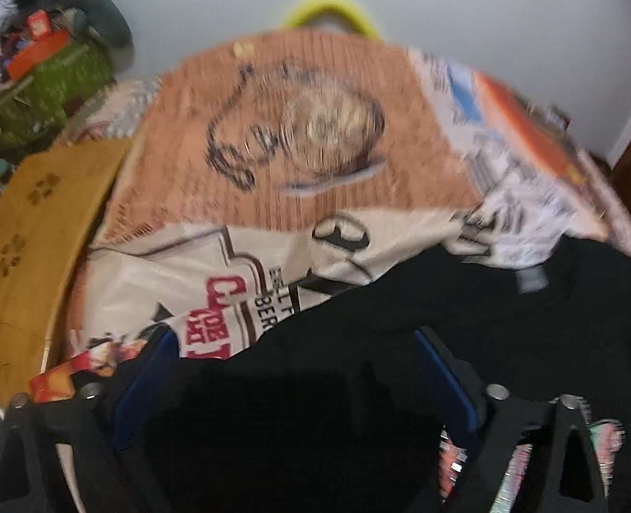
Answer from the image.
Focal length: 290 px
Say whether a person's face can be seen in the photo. No, it can't.
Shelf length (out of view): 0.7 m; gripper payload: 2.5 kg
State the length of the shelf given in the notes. The shelf is 0.7 m long.
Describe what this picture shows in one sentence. A dark garment lies across a surface covered with printed fabric that has a pocket watch design, with gripper parts visible along the bottom edge.
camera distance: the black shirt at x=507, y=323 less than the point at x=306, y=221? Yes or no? Yes.
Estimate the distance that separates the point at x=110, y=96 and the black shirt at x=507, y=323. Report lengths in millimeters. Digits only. 848
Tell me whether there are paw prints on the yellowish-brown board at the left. Yes, there are dark paw prints on the board.
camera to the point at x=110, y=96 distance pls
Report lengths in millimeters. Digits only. 513
